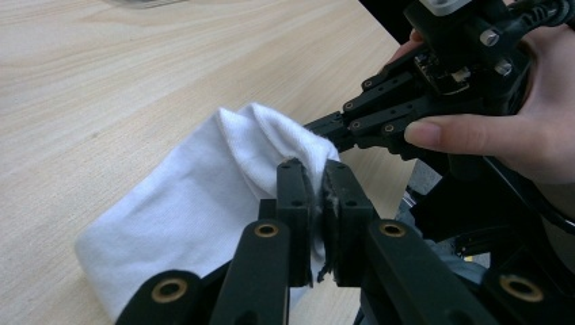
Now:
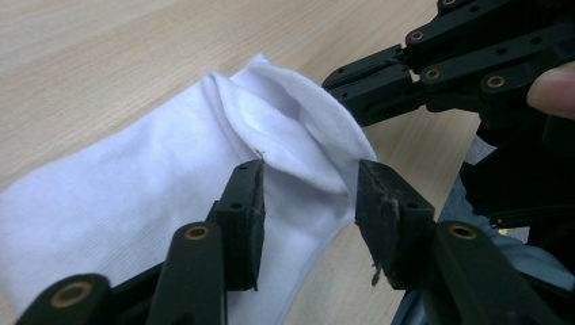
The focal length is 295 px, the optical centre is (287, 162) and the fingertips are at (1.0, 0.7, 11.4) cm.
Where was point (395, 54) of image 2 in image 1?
[336, 117]
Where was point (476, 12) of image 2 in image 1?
[382, 91]
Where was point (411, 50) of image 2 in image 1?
[346, 115]
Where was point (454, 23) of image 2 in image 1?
[370, 97]
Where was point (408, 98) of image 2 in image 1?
[345, 140]
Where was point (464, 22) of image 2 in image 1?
[376, 97]
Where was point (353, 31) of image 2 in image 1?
[310, 100]
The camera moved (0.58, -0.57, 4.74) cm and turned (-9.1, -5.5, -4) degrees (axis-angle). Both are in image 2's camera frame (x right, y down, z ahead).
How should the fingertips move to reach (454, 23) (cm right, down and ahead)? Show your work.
In image 1: (370, 97)
Lens distortion: too large to triangulate
Depth: about 12.3 cm
Right of the camera = (x - centre x) * depth / focal length = (454 - 287) * 12.3 / 295 = 7.0 cm
Down from the camera = (y - centre y) * depth / focal length = (23 - 162) * 12.3 / 295 = -5.8 cm
Offset = (right, down, depth) - fingertips = (7.0, -5.8, 12.3) - (1.0, 0.7, 11.4) = (6.0, -6.5, 0.9) cm
Between the fingers? no
